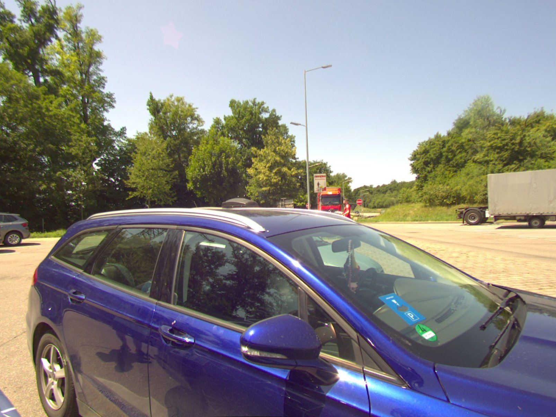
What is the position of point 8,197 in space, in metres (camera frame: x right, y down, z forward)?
(-20.63, -0.80, 25.24)

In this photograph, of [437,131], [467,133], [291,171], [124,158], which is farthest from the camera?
[437,131]

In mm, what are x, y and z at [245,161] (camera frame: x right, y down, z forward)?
(-6535, -9132, 68555)

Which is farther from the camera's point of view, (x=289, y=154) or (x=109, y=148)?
(x=109, y=148)

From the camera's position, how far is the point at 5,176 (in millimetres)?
23425

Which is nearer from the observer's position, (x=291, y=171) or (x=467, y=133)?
(x=291, y=171)

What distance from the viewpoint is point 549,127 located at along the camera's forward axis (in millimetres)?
40388

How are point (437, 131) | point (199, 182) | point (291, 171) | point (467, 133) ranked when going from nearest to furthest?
point (291, 171) → point (199, 182) → point (467, 133) → point (437, 131)

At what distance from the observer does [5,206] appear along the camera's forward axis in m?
25.3

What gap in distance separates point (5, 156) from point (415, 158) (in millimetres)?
47540

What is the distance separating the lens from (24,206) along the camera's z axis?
83.2 ft

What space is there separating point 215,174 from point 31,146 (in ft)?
51.2

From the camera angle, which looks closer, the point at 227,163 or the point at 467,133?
the point at 227,163

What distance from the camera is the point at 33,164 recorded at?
26097 mm

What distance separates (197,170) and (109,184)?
13267 millimetres

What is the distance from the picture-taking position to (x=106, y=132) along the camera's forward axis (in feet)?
117

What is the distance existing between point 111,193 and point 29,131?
1275cm

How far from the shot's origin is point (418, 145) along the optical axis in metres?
53.2

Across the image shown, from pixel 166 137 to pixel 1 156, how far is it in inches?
875

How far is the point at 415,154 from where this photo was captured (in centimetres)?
5061

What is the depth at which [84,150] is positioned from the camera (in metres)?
27.0

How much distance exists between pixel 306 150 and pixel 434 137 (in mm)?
29775

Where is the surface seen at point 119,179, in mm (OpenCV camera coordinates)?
(-17164, -3056, 36256)
